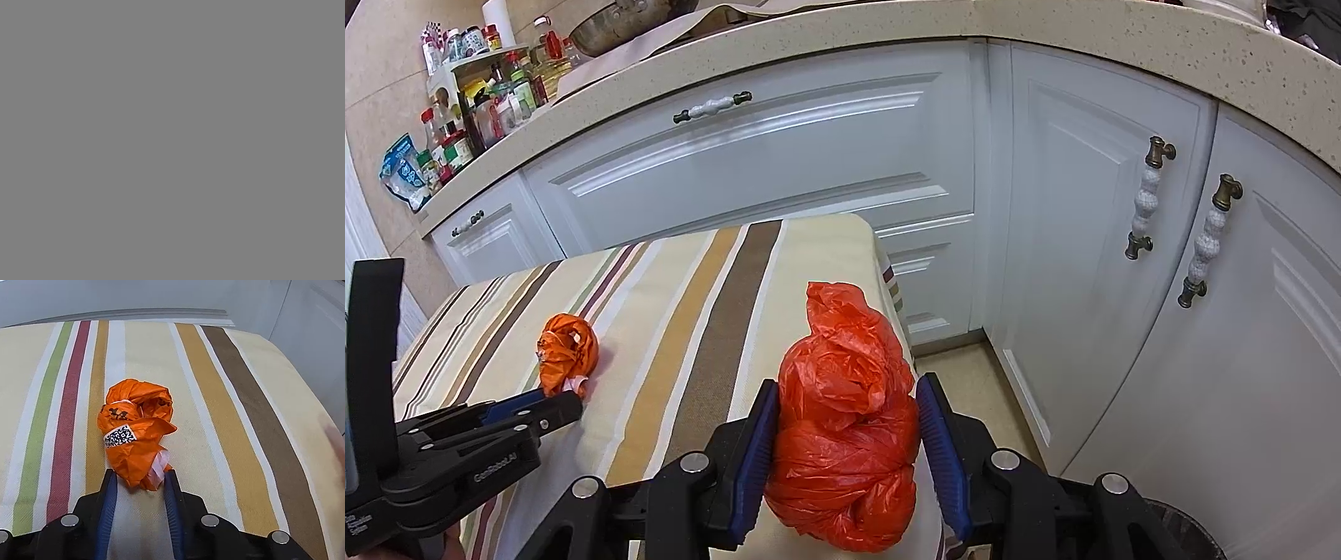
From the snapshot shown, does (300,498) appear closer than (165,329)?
Yes

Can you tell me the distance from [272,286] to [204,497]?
2.049 ft

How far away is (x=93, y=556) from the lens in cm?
5.9

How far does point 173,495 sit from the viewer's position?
0.096 m

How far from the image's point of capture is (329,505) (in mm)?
136

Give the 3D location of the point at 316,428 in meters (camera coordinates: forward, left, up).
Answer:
(0.184, -0.133, -0.008)

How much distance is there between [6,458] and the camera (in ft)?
0.392

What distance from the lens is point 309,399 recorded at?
0.211 meters

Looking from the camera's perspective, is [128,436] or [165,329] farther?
[165,329]

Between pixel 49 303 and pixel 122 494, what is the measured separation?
1.494 ft

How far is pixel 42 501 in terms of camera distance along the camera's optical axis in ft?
0.357

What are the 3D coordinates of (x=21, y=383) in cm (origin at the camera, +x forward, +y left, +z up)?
(16.2, 12.4, 3.0)

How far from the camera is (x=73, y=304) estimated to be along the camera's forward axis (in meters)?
0.418

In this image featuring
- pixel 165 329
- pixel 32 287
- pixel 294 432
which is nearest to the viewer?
pixel 294 432

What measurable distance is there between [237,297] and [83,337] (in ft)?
1.599

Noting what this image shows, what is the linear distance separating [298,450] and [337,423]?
39.3 cm

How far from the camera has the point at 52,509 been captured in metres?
0.108

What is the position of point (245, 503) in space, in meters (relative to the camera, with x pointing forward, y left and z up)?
(0.130, -0.046, -0.050)

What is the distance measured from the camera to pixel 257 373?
21.8cm

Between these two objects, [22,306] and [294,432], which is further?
[22,306]

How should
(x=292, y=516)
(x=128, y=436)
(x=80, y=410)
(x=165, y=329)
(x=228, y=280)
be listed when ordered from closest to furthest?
(x=128, y=436)
(x=292, y=516)
(x=80, y=410)
(x=165, y=329)
(x=228, y=280)

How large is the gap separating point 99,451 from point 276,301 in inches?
24.38

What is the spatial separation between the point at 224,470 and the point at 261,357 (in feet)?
0.512
